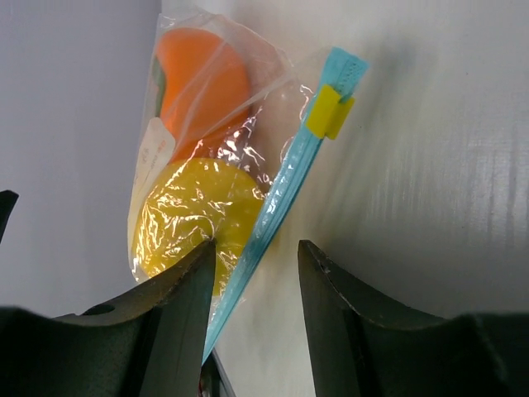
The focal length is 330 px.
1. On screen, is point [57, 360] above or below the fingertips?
Below
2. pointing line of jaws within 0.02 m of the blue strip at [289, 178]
No
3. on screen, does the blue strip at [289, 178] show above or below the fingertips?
Above
